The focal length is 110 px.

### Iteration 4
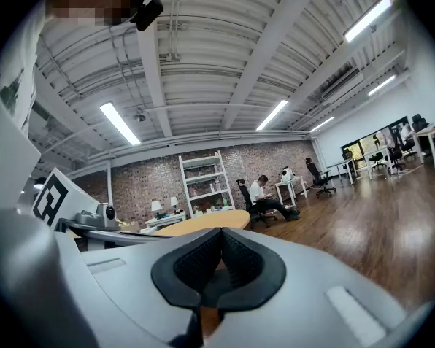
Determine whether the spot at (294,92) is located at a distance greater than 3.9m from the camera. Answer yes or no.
no


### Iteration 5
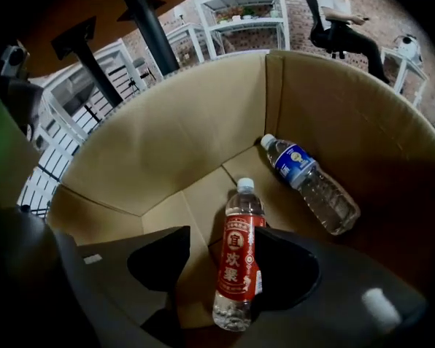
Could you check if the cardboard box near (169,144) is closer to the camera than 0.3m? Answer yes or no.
yes

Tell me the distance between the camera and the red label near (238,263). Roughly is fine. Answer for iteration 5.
approximately 0.1m

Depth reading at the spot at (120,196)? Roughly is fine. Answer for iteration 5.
approximately 0.2m

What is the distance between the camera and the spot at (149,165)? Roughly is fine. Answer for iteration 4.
approximately 2.8m

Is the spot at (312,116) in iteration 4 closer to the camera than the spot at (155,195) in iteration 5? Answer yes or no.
no

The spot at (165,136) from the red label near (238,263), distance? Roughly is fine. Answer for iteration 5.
approximately 0.2m

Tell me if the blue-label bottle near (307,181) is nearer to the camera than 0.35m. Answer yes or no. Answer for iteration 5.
yes

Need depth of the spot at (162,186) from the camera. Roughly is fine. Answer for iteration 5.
approximately 0.2m

